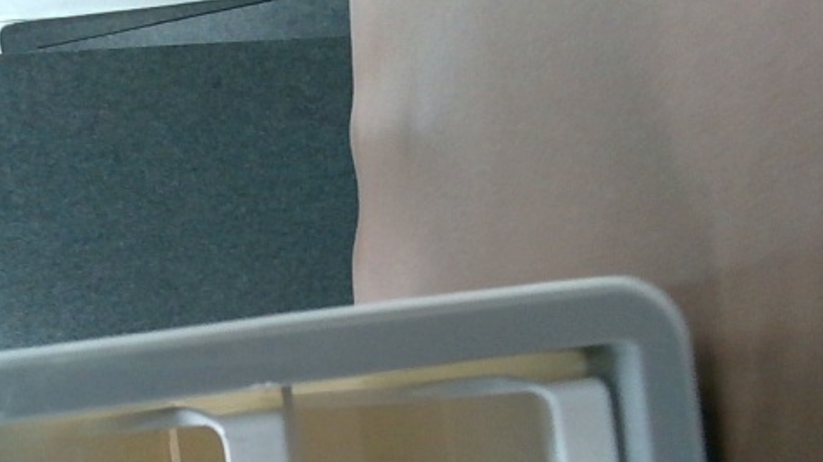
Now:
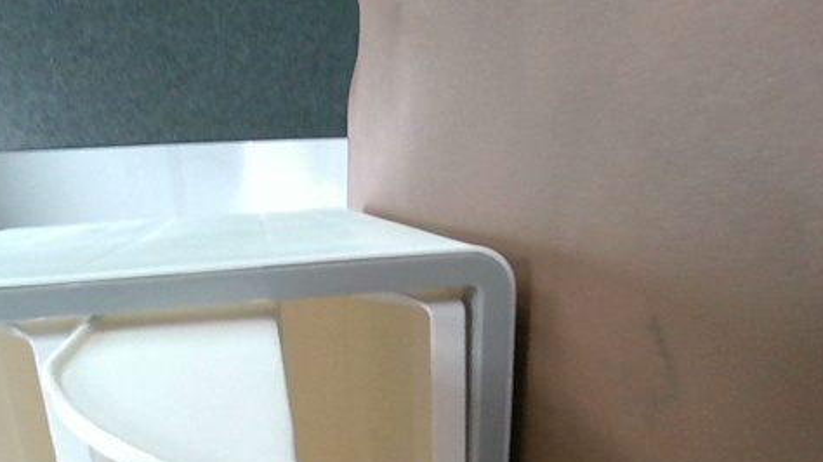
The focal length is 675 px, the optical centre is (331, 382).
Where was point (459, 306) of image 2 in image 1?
[594, 384]
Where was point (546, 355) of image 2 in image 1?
[784, 439]
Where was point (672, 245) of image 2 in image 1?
out of view
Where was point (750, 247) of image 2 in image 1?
out of view
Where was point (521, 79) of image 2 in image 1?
[628, 54]
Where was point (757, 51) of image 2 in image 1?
out of view
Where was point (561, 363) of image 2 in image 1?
out of view
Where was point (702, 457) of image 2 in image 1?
out of view
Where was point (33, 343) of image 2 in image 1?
out of view
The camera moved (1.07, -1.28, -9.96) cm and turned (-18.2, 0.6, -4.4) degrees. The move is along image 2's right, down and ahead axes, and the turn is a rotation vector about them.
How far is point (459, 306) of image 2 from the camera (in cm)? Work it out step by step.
In image 1: (594, 384)
Lens distortion: small
Corrected for the turn = (594, 384) rotated by (18.2, -0.6, 4.4) degrees = (605, 184)
Shift in x = 605 − 459 = 146 px
Pixels from centre = 605 − 331 = 274 px
Depth = (focal length × move right − pixels from centre × move ahead) ÷ shift = (675 × 1.07 − 274 × (-9.96)) ÷ 146 = (722.25 − (-2729.04)) ÷ 146 = 3451.29 ÷ 146 = 23.6 cm
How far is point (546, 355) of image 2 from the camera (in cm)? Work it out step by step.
In image 1: (784, 439)
Lens distortion: small
Corrected for the turn = (784, 439) rotated by (18.2, -0.6, 4.4) degrees = (783, 257)
Shift in x = 783 − 546 = 237 px
Pixels from centre = 783 − 331 = 452 px
Depth = (focal length × move right − pixels from centre × move ahead) ÷ shift = (675 × 1.07 − 452 × (-9.96)) ÷ 237 = (722.25 − (-4501.92)) ÷ 237 = 5224.17 ÷ 237 = 22.0 cm
